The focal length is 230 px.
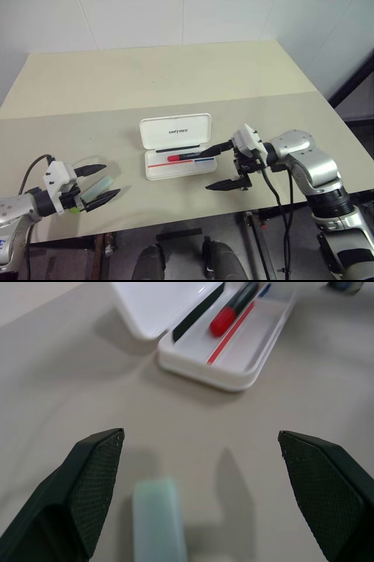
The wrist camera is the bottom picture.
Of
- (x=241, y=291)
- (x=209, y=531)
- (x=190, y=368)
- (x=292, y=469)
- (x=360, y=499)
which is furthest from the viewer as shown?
(x=241, y=291)

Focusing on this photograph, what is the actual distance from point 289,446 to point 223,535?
2.33 inches

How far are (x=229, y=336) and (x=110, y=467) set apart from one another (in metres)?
0.189

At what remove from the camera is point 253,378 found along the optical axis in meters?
0.184

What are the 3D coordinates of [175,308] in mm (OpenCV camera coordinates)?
(-10, -105, 210)

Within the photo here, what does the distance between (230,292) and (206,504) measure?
0.838 ft

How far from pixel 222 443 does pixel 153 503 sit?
0.061 m

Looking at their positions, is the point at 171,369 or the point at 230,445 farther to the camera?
the point at 171,369

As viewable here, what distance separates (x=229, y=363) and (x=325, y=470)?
15.3 cm

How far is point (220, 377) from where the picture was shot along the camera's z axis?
182 mm

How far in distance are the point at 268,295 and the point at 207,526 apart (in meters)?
0.288

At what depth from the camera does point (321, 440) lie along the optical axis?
81mm

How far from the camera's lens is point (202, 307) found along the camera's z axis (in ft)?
0.782

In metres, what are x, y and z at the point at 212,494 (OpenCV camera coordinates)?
(0.016, 0.041, 0.133)

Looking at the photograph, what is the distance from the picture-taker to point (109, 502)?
0.272ft

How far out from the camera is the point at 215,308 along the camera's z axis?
255 mm

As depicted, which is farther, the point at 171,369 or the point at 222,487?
the point at 171,369

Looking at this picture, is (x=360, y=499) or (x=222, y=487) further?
(x=222, y=487)

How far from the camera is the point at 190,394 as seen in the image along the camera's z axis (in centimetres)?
19.1

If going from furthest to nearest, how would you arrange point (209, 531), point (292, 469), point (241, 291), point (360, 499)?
point (241, 291) > point (209, 531) > point (292, 469) > point (360, 499)

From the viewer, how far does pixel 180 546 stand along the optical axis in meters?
0.107

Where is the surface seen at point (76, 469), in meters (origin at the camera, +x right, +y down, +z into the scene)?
(-0.031, 0.013, 0.065)

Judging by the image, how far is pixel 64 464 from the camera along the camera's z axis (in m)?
0.067
